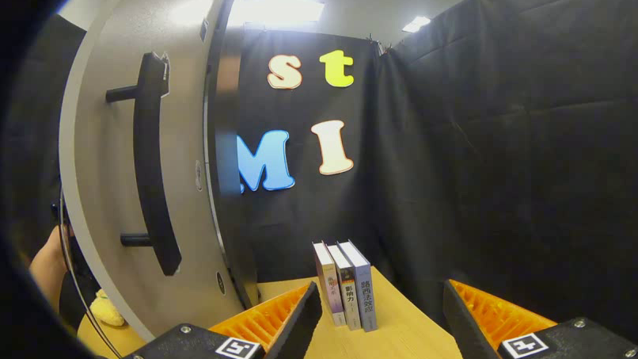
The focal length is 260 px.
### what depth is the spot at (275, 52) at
1303 mm

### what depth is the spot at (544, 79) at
476 mm

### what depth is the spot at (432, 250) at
1099 mm

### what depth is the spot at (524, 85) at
557 mm

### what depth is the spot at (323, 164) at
1344 mm

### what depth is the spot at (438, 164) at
1050 mm

